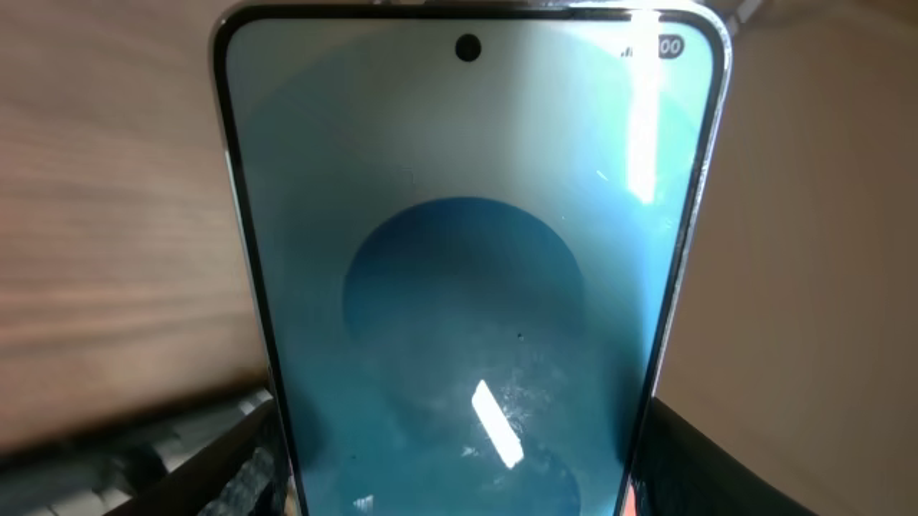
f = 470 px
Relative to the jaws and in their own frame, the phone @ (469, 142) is 0 centimetres right, 6 centimetres up and 0 centimetres back.
